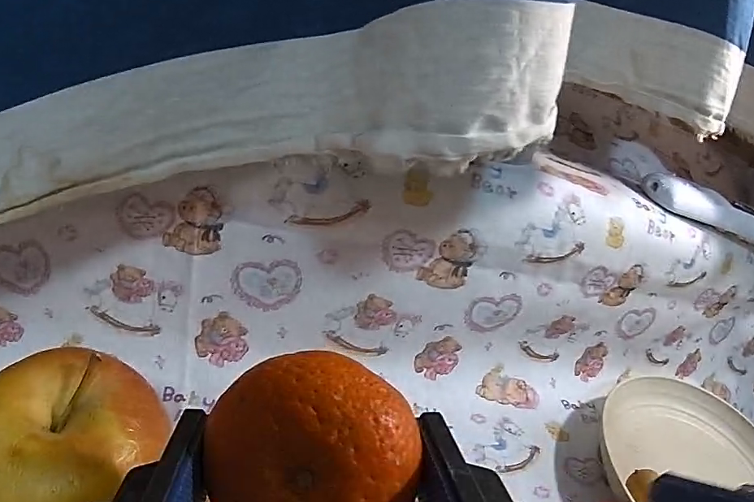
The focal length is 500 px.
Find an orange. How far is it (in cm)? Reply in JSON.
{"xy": [311, 445], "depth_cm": 9.4}
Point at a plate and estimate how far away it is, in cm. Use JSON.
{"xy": [659, 423], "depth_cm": 29.1}
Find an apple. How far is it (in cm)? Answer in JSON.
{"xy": [49, 438], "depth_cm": 14.5}
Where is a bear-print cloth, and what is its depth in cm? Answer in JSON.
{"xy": [501, 291], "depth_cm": 27.1}
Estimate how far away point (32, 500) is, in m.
0.132
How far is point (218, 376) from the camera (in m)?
0.279
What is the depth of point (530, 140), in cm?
14.1
